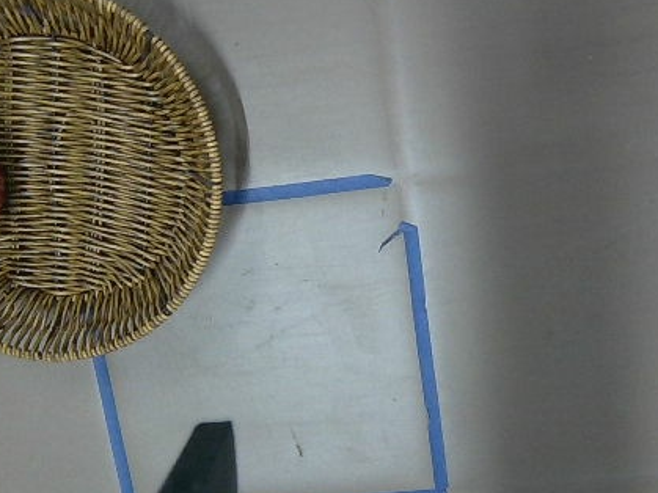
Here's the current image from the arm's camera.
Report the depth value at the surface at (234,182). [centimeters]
50.0 cm

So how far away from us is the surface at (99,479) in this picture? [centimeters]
58.3 cm

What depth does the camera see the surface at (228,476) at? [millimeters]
142 mm

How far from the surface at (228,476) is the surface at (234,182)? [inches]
14.6 in

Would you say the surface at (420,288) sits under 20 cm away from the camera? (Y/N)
N

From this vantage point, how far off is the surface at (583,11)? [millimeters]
434 mm

